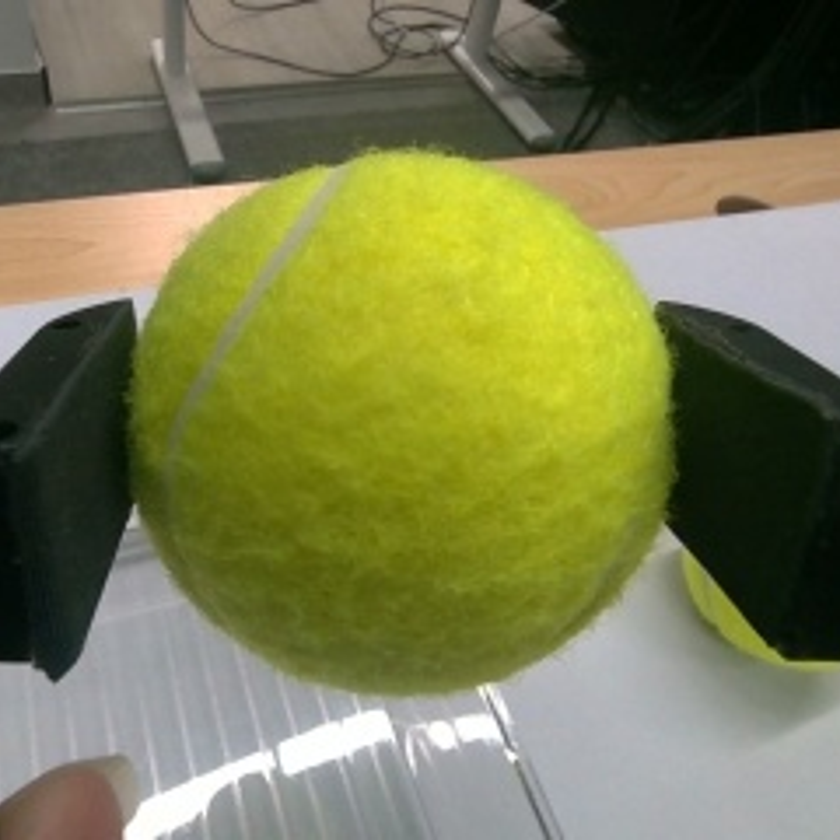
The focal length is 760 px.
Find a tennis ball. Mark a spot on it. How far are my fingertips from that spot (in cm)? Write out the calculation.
Where the fingertips would meet: at (376, 387), depth ≈ 10.8 cm
Tennis ball: at (400, 435), depth ≈ 7.8 cm
Ahead = object depth − fingertip depth = 7.8 − 10.8 = -3.0 cm
Right of the fingertips ≈ 0.1 cm
Down from the fingertips ≈ 0.6 cm
Total distance = √(ahead² + right² + down²) = √((-3.0)² + 0.1² + 0.6²) = 3.1 cm
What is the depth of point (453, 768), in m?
0.225
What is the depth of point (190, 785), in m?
0.212
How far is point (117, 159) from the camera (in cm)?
154.9
